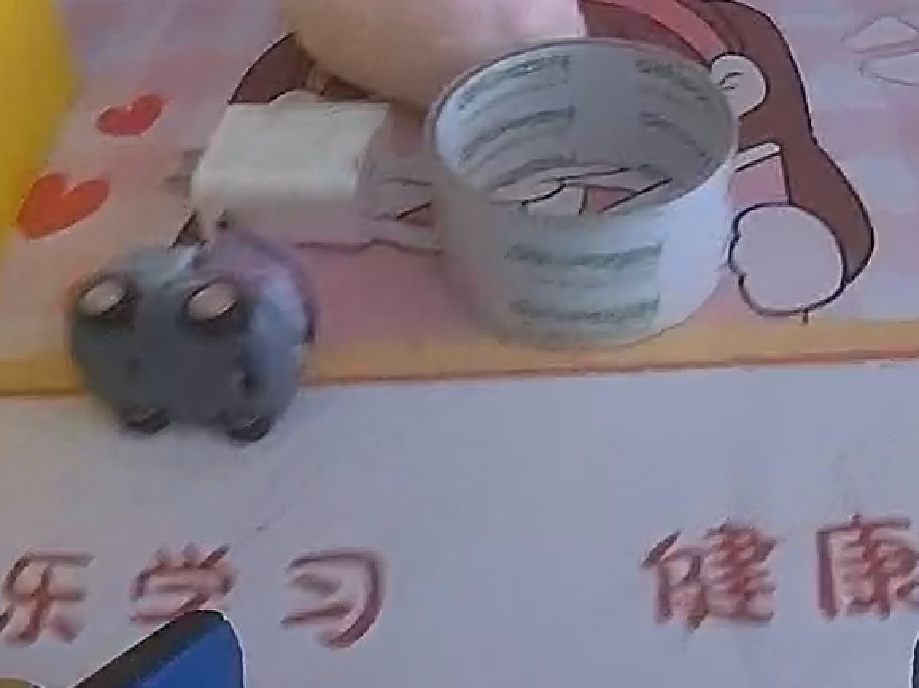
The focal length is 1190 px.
Let me know the depth of the tape roll at pixel column 544, row 135. A rough figure will do.
Approx. 36 centimetres

Grasp planning: width of the tape roll at pixel column 544, row 135? A rough figure will do.
Approx. 7 centimetres

